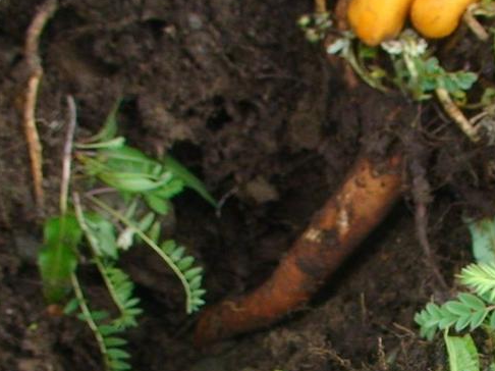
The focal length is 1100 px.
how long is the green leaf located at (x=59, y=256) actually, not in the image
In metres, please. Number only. 0.035
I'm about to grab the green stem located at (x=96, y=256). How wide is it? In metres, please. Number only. 0.002
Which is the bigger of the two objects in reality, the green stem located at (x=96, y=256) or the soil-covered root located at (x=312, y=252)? soil-covered root
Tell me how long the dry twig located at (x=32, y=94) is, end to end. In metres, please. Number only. 0.081
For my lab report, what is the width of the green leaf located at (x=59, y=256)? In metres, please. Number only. 0.015
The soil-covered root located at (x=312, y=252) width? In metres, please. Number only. 0.020
